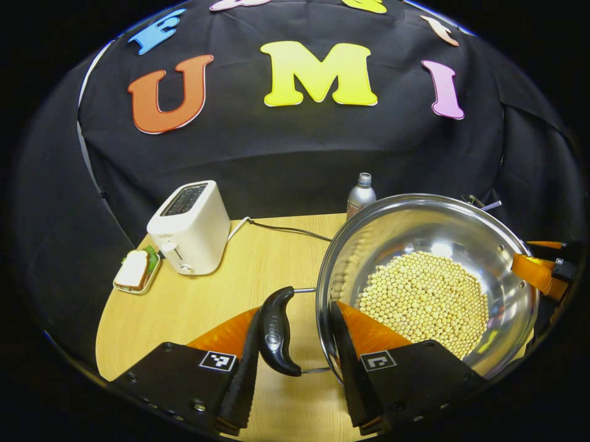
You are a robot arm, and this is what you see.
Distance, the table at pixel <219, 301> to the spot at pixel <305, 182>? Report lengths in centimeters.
46.9

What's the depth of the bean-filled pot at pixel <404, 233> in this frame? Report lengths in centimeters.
21.1

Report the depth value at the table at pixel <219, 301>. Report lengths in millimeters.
342

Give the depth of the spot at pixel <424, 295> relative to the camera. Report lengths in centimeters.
17.3

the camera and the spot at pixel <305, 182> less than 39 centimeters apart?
No

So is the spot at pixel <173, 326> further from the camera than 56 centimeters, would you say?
No

